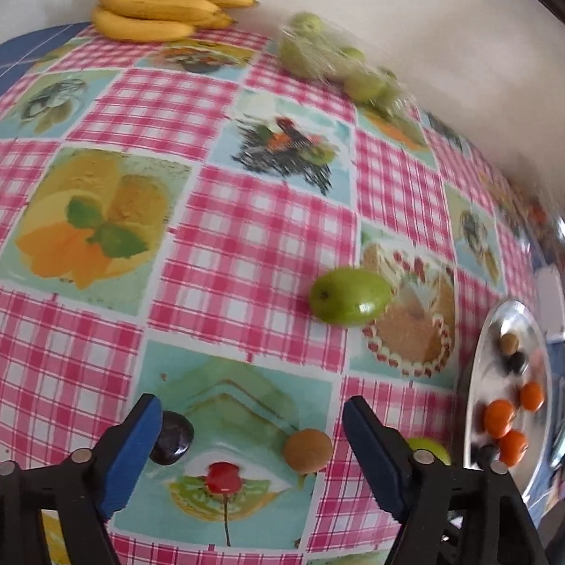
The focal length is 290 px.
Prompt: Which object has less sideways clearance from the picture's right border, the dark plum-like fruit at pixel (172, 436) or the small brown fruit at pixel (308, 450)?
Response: the small brown fruit

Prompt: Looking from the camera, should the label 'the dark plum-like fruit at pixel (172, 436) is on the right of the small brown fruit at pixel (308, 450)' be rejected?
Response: yes

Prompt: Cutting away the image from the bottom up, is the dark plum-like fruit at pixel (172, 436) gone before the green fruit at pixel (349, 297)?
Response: yes

